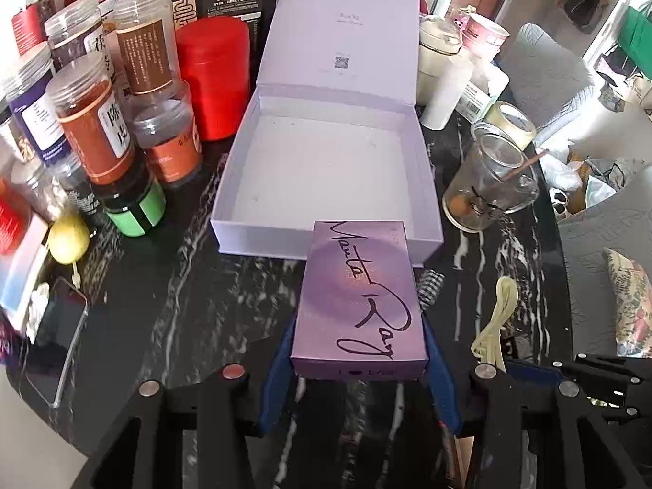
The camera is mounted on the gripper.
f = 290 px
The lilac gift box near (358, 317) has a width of 2 in.
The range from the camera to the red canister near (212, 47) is 9 in.
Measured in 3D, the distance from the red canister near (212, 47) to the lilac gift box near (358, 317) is 12 in.
